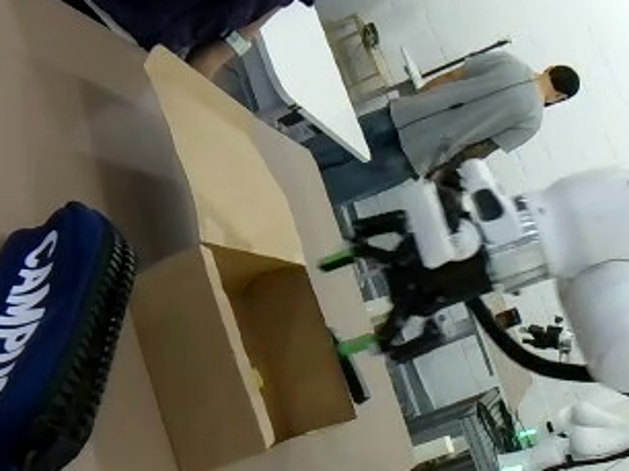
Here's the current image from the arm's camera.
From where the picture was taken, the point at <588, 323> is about 26.5 inches away.
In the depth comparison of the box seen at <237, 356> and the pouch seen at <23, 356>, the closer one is the pouch.
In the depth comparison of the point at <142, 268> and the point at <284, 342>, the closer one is the point at <142, 268>.
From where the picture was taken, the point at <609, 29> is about 158.1 inches away.
